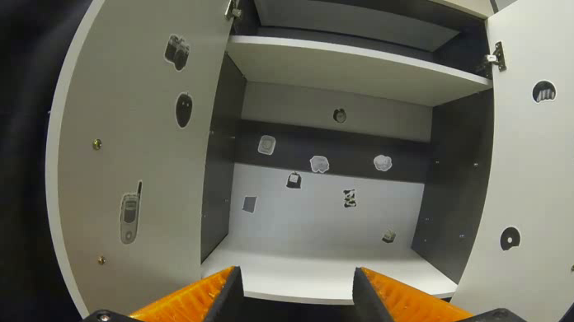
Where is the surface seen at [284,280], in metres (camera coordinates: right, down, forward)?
(-0.006, 0.235, 0.414)

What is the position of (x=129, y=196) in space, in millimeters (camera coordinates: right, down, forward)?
(-128, 33, 186)

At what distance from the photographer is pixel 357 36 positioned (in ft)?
1.96

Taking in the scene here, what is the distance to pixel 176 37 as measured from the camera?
214 mm

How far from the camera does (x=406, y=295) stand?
0.10 meters

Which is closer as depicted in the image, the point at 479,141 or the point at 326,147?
the point at 479,141

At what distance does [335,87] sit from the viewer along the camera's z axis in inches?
23.07

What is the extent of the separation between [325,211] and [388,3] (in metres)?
0.54

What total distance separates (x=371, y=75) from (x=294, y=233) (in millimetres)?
444

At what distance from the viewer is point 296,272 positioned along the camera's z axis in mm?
451

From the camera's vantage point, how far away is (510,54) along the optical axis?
286 millimetres

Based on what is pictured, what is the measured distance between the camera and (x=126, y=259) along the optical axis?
17.7 cm

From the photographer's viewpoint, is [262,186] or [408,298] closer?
[408,298]

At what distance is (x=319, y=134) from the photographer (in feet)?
2.01

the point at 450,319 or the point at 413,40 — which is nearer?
the point at 450,319

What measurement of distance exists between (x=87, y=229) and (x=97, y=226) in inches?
0.47

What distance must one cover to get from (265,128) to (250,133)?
3.8 cm
